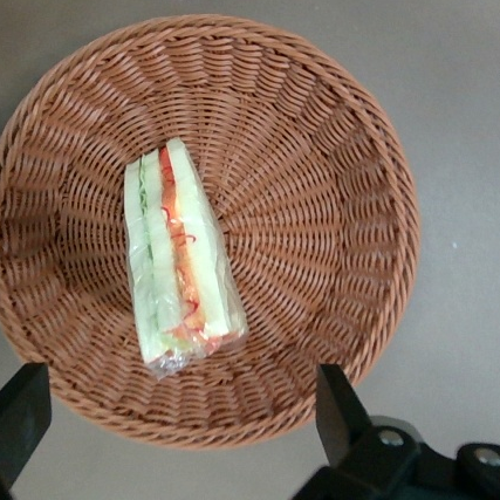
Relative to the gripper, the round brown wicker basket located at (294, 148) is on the right.
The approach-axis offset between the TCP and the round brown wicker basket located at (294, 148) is 0.19m.
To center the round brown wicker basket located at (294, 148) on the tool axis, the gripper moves 0.07m right and 0.08m up.
